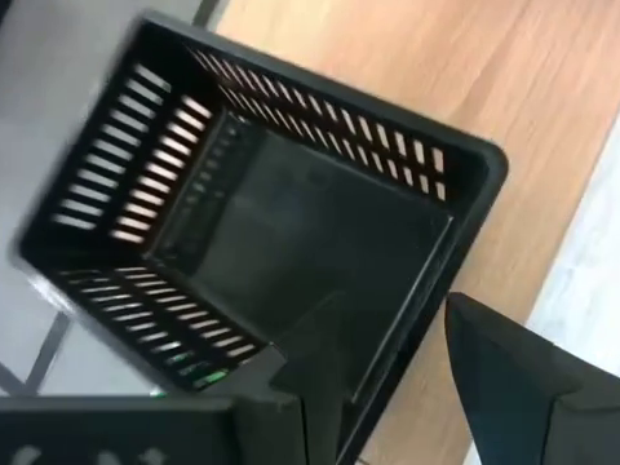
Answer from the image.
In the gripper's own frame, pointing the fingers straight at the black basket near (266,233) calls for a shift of 9.0 cm to the left and 6.2 cm down.
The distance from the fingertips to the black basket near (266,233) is 25.9 cm.
